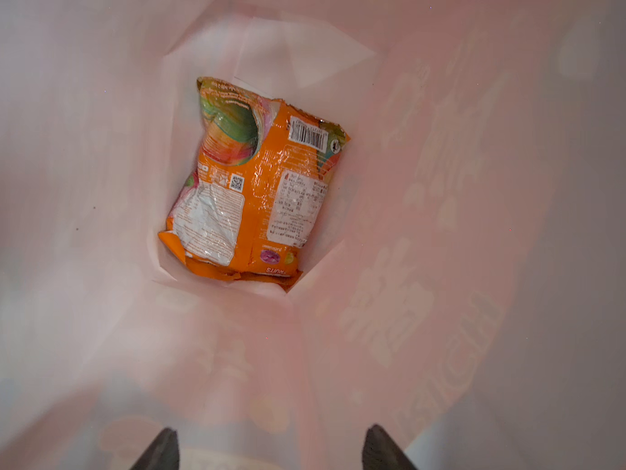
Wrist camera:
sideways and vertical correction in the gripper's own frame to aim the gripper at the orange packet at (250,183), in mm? left by 14 millimeters, then up by 29 millimeters
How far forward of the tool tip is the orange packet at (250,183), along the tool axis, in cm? roughly 20 centimeters
